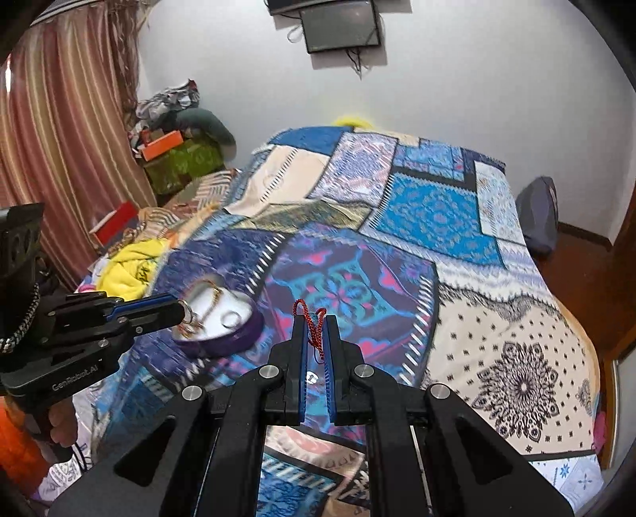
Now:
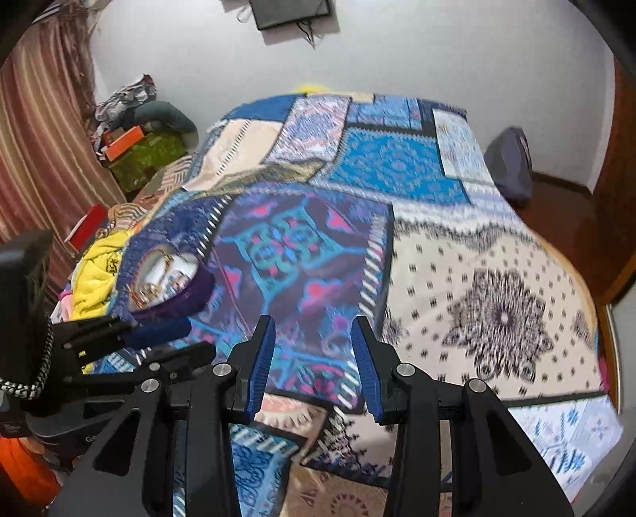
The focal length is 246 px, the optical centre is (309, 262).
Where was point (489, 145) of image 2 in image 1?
[519, 195]
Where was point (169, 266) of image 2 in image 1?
[218, 300]
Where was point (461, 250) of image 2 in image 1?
[495, 318]
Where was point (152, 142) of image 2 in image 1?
[190, 149]
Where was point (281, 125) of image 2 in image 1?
[328, 159]
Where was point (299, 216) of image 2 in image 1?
[353, 270]
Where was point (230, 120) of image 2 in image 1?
[277, 145]
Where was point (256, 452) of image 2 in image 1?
[297, 487]
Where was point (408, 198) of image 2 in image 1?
[448, 256]
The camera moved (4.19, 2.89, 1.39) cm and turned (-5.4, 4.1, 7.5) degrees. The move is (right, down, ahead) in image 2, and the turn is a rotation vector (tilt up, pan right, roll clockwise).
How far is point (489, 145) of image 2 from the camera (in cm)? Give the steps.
In image 1: (519, 195)
Lens distortion: too large to triangulate
Depth: about 102.0 cm
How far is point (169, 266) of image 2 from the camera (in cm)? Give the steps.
In image 1: (218, 300)
Lens distortion: too large to triangulate
Depth: about 25.6 cm
